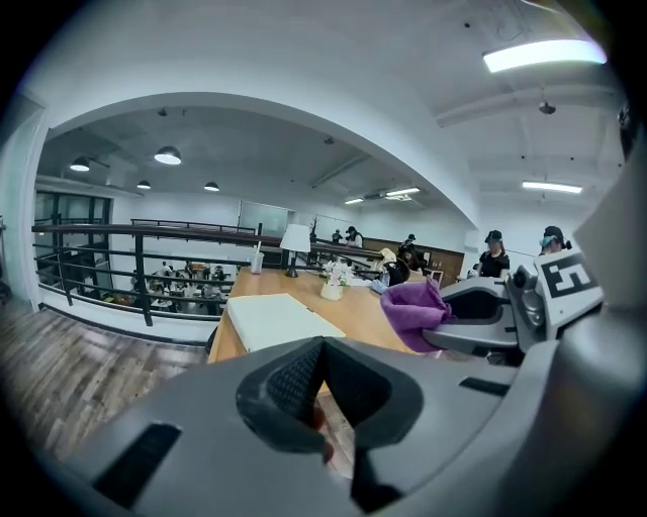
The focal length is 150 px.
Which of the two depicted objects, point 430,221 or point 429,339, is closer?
point 429,339

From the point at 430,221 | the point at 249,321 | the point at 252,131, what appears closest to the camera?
the point at 249,321

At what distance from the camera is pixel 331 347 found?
0.094 m

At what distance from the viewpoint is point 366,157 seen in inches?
124.63

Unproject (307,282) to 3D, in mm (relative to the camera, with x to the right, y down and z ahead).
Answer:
(-95, 145, 998)

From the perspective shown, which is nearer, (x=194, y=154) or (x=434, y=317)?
(x=434, y=317)

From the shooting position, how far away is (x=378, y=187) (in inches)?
192.99

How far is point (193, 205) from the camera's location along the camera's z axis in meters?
4.316

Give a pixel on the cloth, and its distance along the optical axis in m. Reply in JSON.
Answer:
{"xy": [417, 304], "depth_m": 0.151}

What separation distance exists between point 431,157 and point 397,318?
9.182 ft

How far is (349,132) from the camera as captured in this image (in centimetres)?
125.5

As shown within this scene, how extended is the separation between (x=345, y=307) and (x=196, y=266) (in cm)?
515.2

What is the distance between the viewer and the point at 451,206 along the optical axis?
7.963 feet

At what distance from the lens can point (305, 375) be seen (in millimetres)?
79

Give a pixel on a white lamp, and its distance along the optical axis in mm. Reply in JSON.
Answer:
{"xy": [294, 238], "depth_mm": 984}

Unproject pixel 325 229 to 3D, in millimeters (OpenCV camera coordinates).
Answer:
(103, -1155, 5655)

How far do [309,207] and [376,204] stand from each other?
8.682 feet

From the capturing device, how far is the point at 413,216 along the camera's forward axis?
4941 millimetres

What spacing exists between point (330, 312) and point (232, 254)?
5.335 metres
